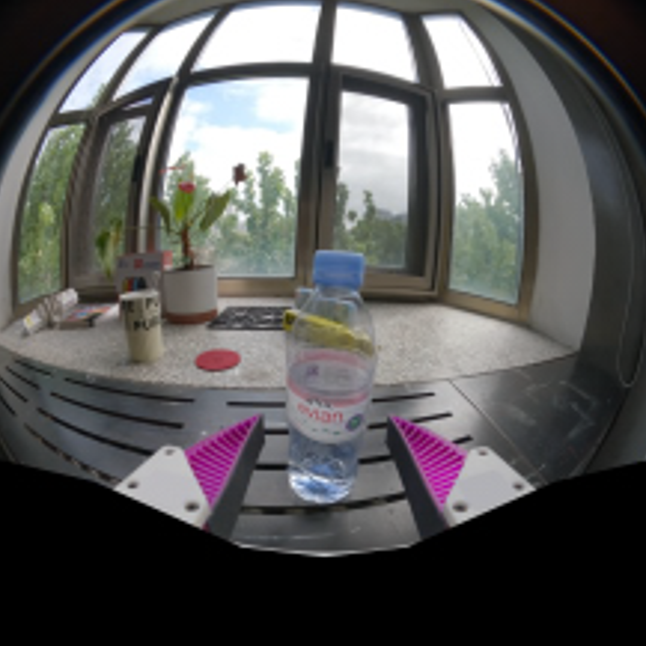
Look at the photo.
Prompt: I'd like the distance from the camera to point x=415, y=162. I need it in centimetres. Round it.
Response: 97 centimetres

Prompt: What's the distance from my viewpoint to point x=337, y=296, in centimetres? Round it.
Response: 16 centimetres

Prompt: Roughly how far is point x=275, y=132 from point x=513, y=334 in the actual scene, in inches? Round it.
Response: 48 inches

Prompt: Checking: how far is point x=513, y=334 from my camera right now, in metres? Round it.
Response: 0.71 metres

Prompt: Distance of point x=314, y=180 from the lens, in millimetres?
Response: 889 millimetres

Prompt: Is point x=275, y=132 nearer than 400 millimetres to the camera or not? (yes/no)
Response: no

